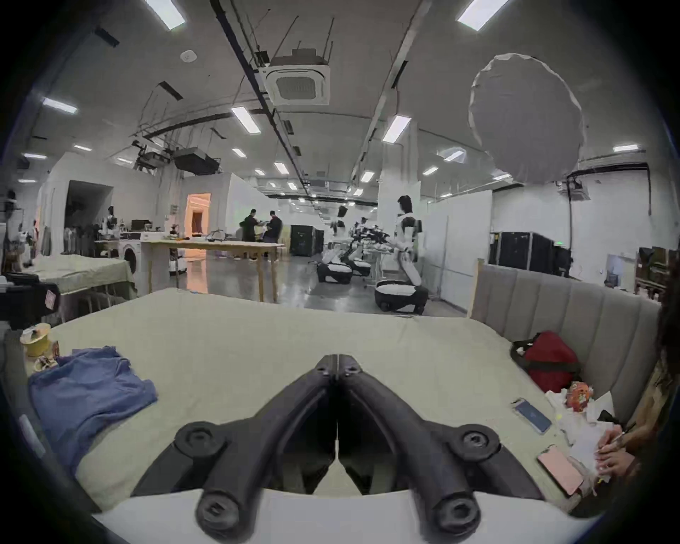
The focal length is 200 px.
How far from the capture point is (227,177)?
585.1 centimetres

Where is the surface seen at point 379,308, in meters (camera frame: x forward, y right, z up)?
(2.631, 0.521, -0.490)

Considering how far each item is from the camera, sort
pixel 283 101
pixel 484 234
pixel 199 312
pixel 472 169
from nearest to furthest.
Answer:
pixel 199 312 → pixel 484 234 → pixel 283 101 → pixel 472 169

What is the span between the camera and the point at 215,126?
524.6 centimetres

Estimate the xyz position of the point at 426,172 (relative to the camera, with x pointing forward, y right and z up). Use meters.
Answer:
(7.122, 3.556, 4.075)

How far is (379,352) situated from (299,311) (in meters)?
0.50

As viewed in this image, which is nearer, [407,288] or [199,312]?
[199,312]

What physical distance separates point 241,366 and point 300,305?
2.07m

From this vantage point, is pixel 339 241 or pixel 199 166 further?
pixel 199 166

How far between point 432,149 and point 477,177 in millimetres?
2649

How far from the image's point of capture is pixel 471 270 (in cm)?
243.5

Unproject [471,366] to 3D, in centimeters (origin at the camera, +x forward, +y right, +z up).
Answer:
(54.5, 45.2, -32.4)

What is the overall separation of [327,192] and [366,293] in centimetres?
609.4

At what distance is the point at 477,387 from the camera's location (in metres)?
0.43

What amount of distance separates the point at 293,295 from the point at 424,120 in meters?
6.29

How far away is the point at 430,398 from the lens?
41.4 centimetres

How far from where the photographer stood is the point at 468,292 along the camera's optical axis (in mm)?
2492

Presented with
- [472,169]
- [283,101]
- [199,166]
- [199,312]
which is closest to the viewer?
[199,312]

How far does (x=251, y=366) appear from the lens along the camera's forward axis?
494 millimetres

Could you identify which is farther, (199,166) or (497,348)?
(199,166)

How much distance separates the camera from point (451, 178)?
733.4 cm

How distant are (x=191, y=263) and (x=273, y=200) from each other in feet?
14.32

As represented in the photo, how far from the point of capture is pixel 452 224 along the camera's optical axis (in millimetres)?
2922
